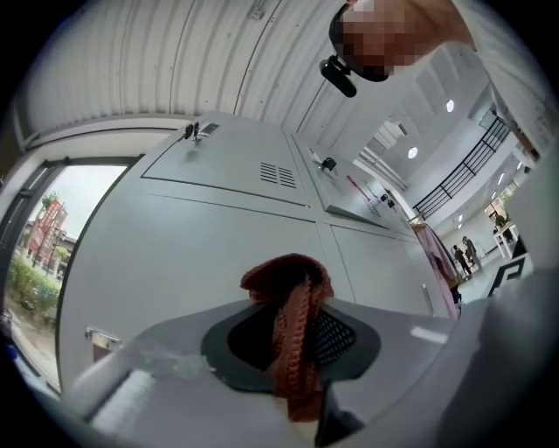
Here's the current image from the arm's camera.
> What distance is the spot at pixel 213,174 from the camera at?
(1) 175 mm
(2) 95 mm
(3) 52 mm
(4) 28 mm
1
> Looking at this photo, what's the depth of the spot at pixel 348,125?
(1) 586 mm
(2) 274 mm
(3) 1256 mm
3
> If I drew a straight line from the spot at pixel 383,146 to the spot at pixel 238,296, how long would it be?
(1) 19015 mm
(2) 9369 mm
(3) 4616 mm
3
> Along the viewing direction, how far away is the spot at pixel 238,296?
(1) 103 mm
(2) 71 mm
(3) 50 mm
1
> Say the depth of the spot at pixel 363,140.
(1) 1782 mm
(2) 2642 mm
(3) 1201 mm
3
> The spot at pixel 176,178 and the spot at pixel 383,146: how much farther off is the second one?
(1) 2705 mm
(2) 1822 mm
1
